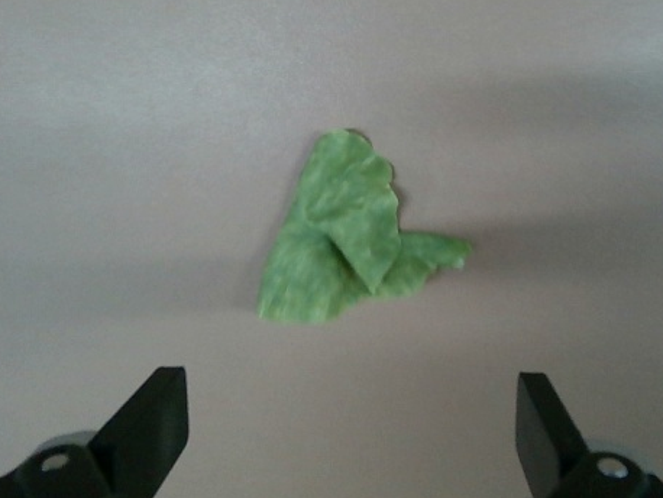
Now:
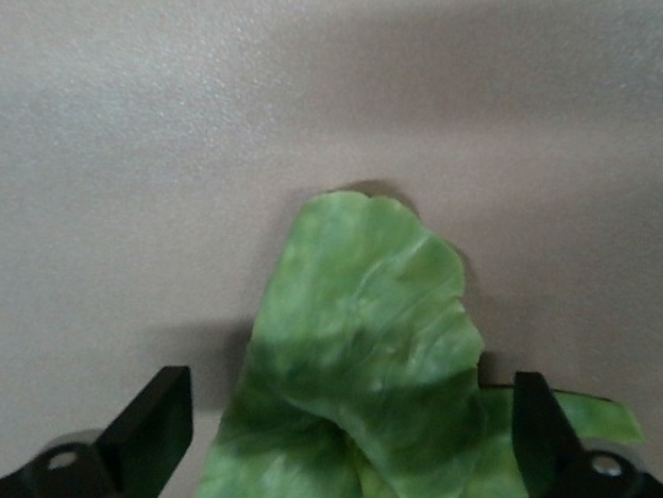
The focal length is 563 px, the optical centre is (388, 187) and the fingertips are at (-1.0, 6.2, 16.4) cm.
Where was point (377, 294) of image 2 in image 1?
[351, 179]
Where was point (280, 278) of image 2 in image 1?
[308, 169]
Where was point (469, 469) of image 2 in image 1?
[390, 263]
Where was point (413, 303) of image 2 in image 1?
[367, 183]
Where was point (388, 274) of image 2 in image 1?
[357, 170]
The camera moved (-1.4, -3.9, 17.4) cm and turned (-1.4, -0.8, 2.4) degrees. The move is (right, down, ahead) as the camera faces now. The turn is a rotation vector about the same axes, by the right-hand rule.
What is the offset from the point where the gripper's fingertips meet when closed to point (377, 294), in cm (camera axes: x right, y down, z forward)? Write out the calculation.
In image 1: (351, 179)
Lens distortion: small
Without the rotation = (351, 179) rotated by (1.4, 0.8, -2.4) degrees = (358, 167)
Parallax in y = 167 - 294 = -127 px
Pixels from centre = 167 - 187 = -20 px
Depth = (focal length * move down - pixels from centre * move ahead) / parallax = (563 * (-3.9) - (-20) * 17.4) / (-127) = (-2195.7 - (-348)) / (-127) = -1847.7 / (-127) = 14.5 cm
Right of the camera = (x - centre x) * depth / focal length = (377 - 388) * 14.5 / 563 = -0.3 cm
Down from the camera = (y - centre y) * depth / focal length = (294 - 187) * 14.5 / 563 = 2.8 cm
Offset = (right, down, depth) - fingertips = (-0.3, 2.8, 14.5) - (-1.0, 6.2, 16.4) = (0.7, -3.4, -1.9) cm
Is that point where the fingertips would close? no
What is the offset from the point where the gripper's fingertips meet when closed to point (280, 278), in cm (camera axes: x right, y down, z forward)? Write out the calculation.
In image 1: (308, 169)
Lens distortion: small
Without the rotation = (308, 169) rotated by (1.4, 0.8, -2.4) degrees = (315, 158)
Parallax in y = 158 - 278 = -120 px
Pixels from centre = 158 - 187 = -29 px
Depth = (focal length * move down - pixels from centre * move ahead) / parallax = (563 * (-3.9) - (-29) * 17.4) / (-120) = (-2195.7 - (-504.6)) / (-120) = -1691.1 / (-120) = 14.1 cm
Right of the camera = (x - centre x) * depth / focal length = (280 - 388) * 14.1 / 563 = -2.7 cm
Down from the camera = (y - centre y) * depth / focal length = (278 - 187) * 14.1 / 563 = 2.3 cm
Offset = (right, down, depth) - fingertips = (-2.7, 2.3, 14.1) - (-1.0, 6.2, 16.4) = (-1.7, -3.9, -2.3) cm
Is that point where the fingertips would close? no
